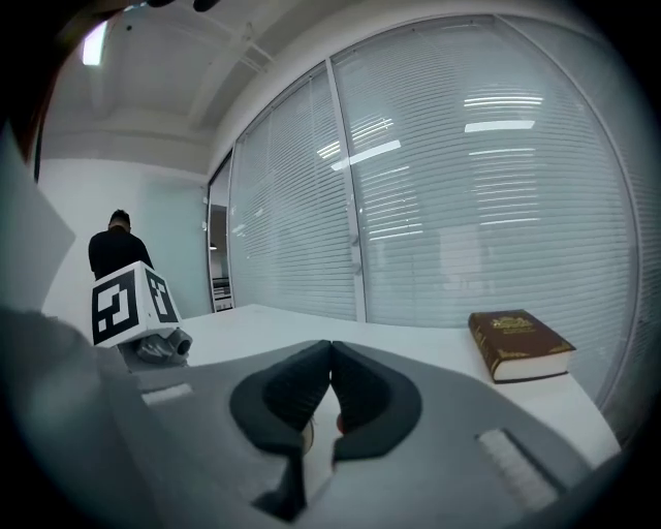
the surface at (x=203, y=286) distance from lens - 1.707 m
the surface at (x=373, y=246) observed depth - 0.500 m
the surface at (x=213, y=250) distance from lens - 1.828 m
estimated 3D distance, the surface at (x=373, y=246) to the surface at (x=276, y=345) - 0.427 m
additional distance the surface at (x=307, y=205) beyond the surface at (x=426, y=323) - 0.262 m
depth at the surface at (x=276, y=345) - 0.404 m
the surface at (x=423, y=180) z distance from camera - 0.400 m
